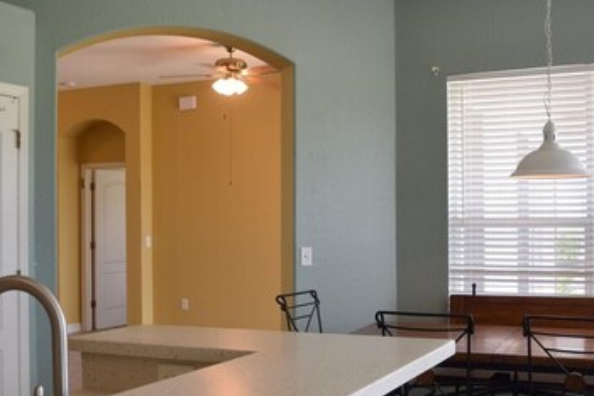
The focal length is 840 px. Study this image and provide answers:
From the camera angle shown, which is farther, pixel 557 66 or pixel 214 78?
pixel 214 78

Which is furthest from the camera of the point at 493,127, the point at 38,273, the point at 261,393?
the point at 493,127

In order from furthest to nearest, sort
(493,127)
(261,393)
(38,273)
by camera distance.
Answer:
(493,127) → (38,273) → (261,393)

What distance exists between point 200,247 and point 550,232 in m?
4.28

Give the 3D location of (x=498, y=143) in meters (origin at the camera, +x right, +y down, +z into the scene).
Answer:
(1.24, -0.34, 5.25)

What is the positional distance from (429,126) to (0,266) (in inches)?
109

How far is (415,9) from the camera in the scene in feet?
17.8

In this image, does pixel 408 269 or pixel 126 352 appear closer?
pixel 126 352

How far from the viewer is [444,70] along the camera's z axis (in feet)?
17.5

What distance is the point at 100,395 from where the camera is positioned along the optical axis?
6.95 feet

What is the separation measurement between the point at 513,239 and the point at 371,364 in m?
3.77

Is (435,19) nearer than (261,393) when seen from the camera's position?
No

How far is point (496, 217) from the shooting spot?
5.26 m

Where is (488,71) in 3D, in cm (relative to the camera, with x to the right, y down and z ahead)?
(117, -77, 524)

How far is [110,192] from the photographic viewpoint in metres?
10.3

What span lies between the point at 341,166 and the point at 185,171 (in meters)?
3.71

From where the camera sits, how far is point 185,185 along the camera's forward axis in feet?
28.6

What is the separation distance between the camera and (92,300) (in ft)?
32.5

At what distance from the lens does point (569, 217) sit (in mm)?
5075

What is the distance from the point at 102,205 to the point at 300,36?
5.58m

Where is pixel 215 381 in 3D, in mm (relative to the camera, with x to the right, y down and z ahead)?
(-141, 317, 1443)

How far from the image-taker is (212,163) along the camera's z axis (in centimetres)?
856

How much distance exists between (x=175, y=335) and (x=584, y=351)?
2.26 m
